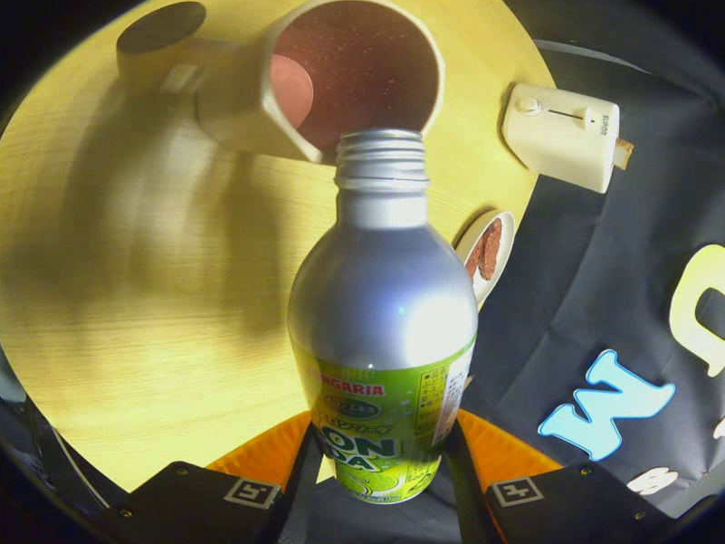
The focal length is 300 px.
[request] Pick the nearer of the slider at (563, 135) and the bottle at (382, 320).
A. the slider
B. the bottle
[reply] B
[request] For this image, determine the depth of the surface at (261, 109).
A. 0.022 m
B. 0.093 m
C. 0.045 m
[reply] B
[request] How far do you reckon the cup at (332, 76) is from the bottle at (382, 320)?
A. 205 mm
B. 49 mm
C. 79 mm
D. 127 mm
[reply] A
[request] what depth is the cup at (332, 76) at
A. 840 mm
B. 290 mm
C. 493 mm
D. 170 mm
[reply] D
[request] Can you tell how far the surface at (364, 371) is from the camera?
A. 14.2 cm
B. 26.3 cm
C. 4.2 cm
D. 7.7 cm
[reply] D
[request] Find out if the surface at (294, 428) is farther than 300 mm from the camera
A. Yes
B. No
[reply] B
